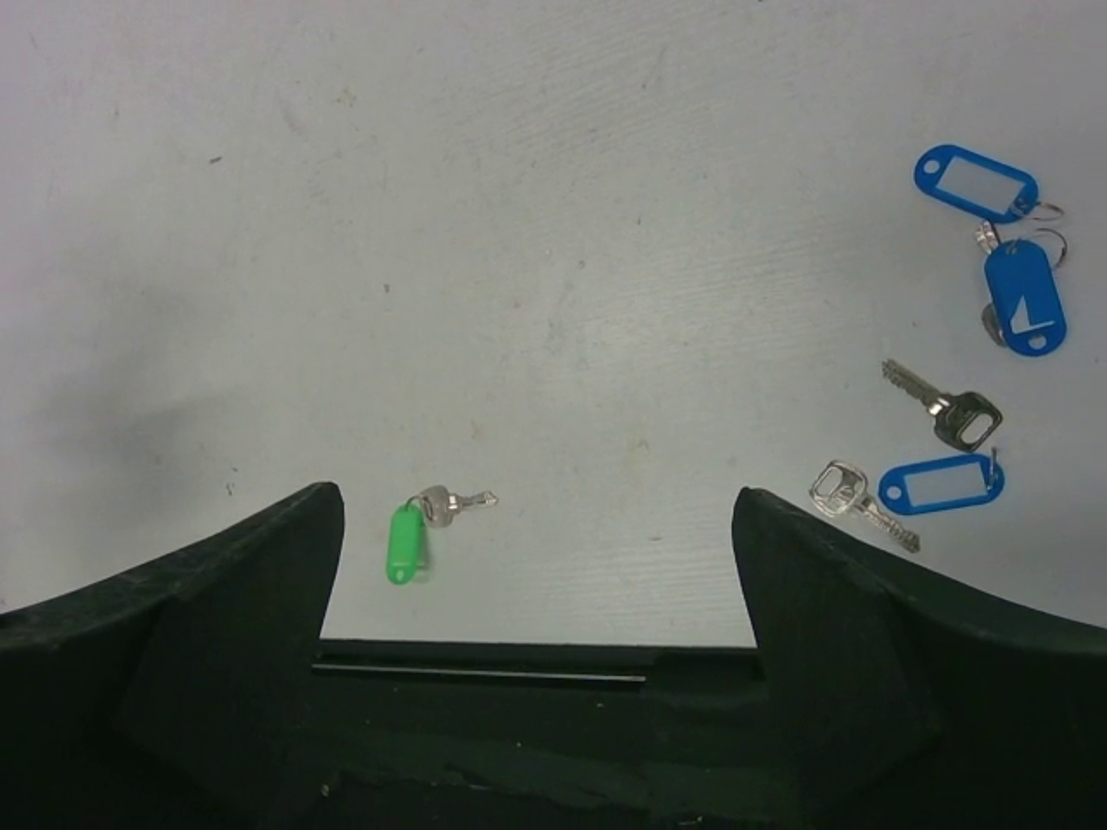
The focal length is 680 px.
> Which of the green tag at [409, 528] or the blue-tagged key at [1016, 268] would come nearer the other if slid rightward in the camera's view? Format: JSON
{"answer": "the green tag"}
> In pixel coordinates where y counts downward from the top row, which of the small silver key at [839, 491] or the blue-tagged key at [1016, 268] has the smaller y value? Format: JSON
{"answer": "the blue-tagged key"}
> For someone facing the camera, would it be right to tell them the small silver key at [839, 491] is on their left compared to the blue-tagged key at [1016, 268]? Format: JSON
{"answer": "no"}
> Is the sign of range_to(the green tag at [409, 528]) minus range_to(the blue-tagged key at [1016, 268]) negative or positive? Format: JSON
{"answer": "positive"}
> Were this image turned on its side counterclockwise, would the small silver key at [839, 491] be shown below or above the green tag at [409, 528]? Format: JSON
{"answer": "above"}
